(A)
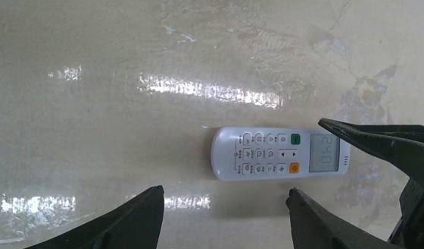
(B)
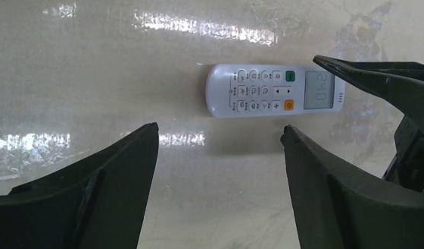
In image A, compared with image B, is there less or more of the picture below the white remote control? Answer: less
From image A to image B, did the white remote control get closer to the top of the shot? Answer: yes
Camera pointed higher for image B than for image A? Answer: no
